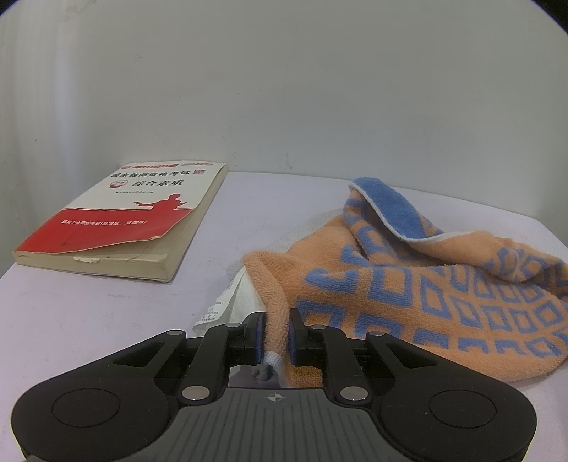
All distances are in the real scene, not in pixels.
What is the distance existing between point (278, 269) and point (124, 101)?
37.4 centimetres

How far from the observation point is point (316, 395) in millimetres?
58

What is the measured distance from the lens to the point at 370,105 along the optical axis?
0.333 metres

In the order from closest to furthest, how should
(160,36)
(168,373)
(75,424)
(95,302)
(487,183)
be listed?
(75,424)
(168,373)
(95,302)
(160,36)
(487,183)

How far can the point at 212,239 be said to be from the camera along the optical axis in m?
0.236

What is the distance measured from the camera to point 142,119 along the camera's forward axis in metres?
0.344

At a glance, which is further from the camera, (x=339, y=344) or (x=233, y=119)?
(x=233, y=119)

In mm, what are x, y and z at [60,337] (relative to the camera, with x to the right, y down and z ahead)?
(-139, 59, 128)

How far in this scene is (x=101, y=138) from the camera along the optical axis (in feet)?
1.166

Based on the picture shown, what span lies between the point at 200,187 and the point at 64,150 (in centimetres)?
32.4

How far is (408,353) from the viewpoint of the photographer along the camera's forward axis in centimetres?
7.6

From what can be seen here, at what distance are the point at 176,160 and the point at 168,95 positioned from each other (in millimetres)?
105

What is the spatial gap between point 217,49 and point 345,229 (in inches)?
11.88

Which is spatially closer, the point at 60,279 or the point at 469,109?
the point at 60,279

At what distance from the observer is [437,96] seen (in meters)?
0.313

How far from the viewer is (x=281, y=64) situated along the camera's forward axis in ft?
1.003

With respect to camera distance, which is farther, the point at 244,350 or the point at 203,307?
the point at 203,307

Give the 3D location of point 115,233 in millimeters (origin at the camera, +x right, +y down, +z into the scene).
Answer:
(-132, -11, 199)

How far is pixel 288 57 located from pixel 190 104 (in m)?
0.153

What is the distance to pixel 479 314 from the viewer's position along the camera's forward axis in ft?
0.480

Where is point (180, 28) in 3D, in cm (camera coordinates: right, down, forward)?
(-13.1, -30.8, 27.0)

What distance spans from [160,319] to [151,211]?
0.125m

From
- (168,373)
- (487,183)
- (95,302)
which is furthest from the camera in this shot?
(487,183)
